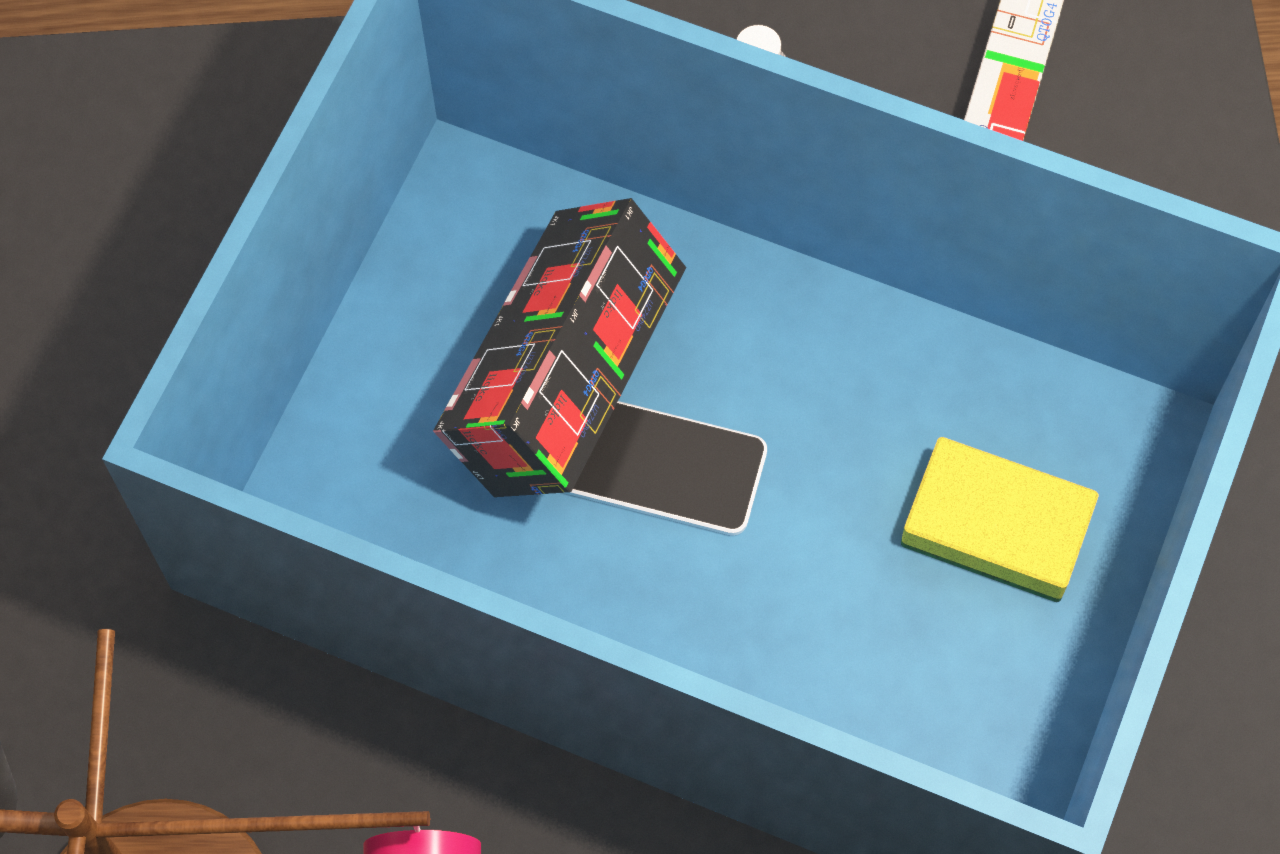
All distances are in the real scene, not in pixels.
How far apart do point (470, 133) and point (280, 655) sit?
401mm

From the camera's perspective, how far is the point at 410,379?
5.525ft

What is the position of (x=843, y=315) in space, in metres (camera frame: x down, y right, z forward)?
(-0.076, 0.139, 1.701)

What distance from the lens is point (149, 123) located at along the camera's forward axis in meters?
1.769

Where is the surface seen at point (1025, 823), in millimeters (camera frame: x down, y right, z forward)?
(213, 207, 1338)

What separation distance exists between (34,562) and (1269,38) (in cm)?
172.2

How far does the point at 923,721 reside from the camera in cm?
158.6

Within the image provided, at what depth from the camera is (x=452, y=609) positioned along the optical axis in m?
1.408

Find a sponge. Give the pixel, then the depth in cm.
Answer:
(999, 519), 160.7 cm

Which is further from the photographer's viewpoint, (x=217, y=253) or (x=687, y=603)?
(x=687, y=603)

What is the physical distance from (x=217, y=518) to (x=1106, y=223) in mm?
565

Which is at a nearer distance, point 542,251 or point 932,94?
point 542,251

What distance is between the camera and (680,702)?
138.8 centimetres

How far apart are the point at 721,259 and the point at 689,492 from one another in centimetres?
17.8

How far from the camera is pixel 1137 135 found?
5.770ft

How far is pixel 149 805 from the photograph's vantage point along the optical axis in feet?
5.107

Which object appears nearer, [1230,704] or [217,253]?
[217,253]

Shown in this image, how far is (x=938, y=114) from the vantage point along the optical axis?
4.965 ft
